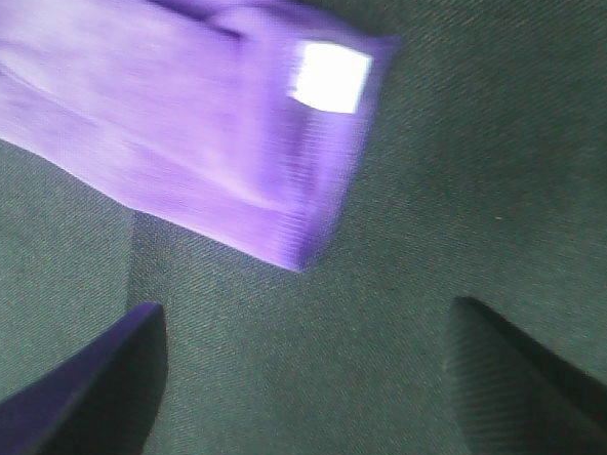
the spot at [41, 126] z-depth:
27 centimeters
the towel located at [180, 112] camera depth:
23 centimeters
sensor-to-spot at [597, 234] distance:
19 centimeters
the spot at [73, 42] observed depth:
24 centimeters
closer one (the spot at [175, 117], the spot at [481, 59]):
the spot at [481, 59]
